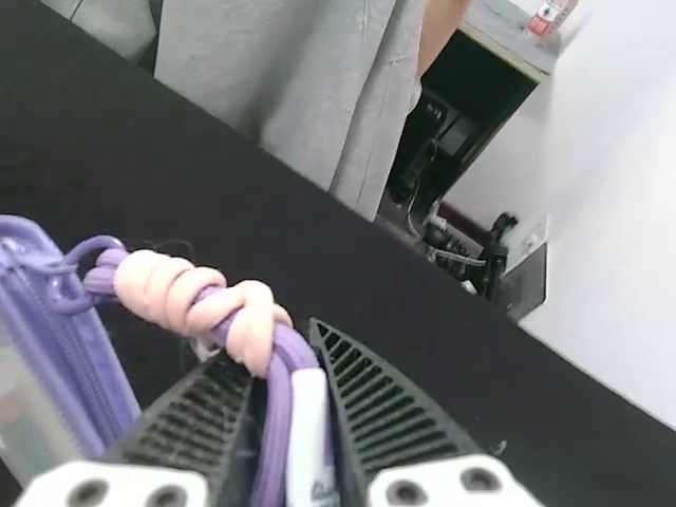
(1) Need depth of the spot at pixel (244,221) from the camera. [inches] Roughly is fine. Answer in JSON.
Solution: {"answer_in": 19}
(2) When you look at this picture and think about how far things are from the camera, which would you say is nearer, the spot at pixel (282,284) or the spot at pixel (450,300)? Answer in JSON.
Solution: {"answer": "spot at pixel (282,284)"}
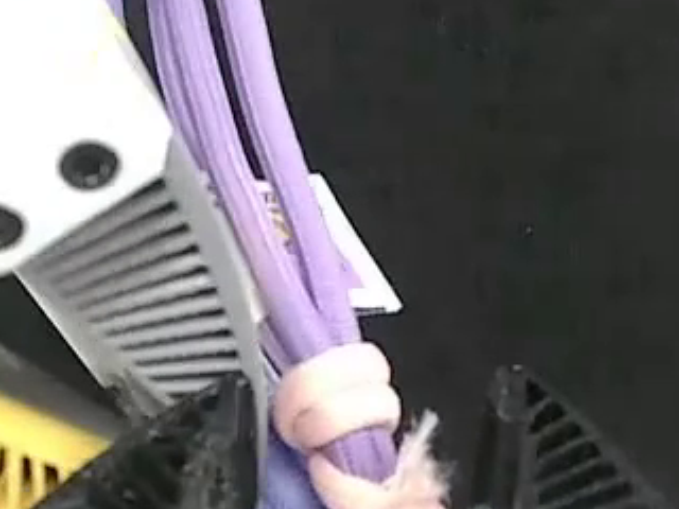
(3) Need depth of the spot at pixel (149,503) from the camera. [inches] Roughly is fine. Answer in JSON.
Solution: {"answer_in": 4}
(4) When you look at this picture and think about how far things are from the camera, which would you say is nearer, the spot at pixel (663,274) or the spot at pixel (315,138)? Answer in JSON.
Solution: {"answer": "spot at pixel (315,138)"}
